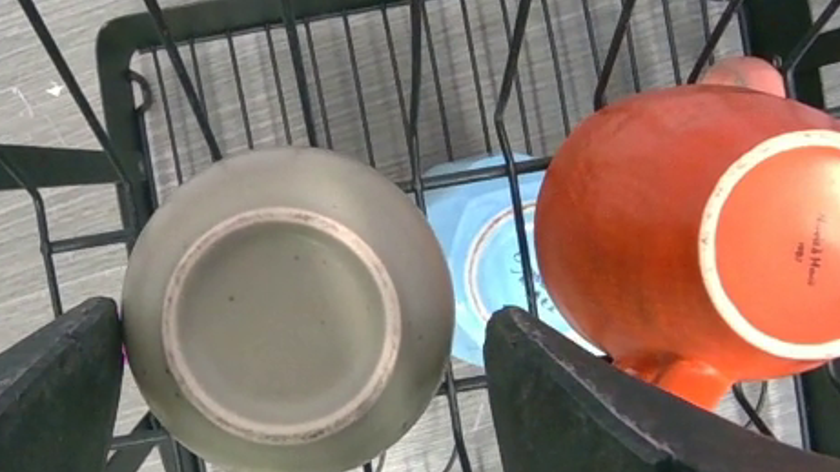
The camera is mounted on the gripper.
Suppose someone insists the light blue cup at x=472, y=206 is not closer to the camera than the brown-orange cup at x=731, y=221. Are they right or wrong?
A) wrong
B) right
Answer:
B) right
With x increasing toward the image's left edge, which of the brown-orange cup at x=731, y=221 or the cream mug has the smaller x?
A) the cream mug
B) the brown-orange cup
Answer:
B) the brown-orange cup
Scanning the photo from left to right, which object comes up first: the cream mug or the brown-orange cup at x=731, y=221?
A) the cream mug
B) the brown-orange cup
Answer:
A) the cream mug
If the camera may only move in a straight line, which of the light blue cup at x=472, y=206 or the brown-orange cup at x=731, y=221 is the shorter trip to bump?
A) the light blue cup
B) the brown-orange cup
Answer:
B) the brown-orange cup
